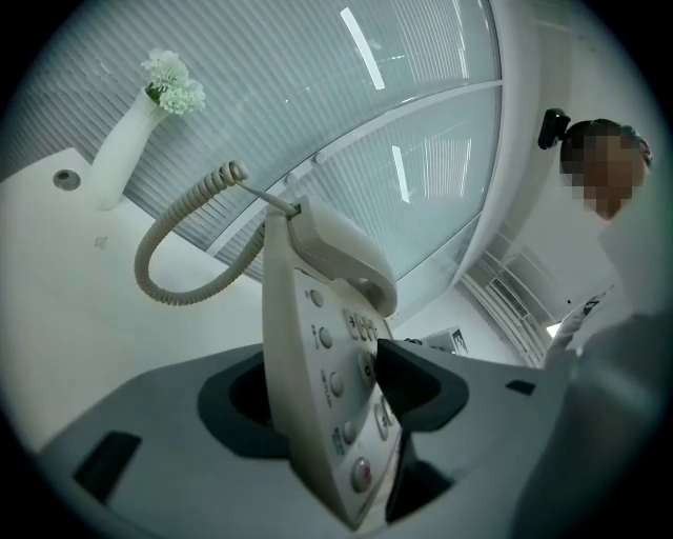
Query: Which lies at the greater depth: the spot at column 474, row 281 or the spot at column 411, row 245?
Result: The spot at column 474, row 281
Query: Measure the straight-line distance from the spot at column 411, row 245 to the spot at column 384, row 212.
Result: 42 centimetres
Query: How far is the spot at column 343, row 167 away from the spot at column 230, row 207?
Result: 36 centimetres
